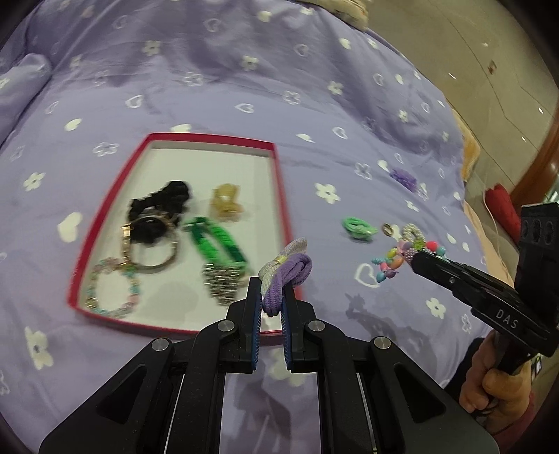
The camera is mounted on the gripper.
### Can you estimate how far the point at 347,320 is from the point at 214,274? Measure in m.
0.142

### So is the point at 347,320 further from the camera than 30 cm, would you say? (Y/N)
N

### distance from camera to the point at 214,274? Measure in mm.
195

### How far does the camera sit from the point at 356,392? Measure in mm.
45

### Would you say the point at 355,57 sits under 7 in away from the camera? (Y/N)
N

